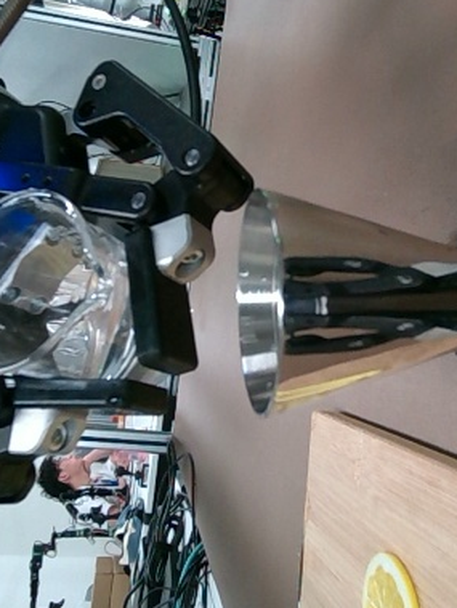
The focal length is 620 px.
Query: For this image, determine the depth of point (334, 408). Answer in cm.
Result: 46.5
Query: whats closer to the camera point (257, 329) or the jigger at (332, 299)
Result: jigger at (332, 299)
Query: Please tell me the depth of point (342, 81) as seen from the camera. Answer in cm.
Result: 52.1
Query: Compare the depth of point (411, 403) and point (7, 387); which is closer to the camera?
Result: point (7, 387)
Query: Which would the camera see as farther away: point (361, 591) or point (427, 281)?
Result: point (361, 591)
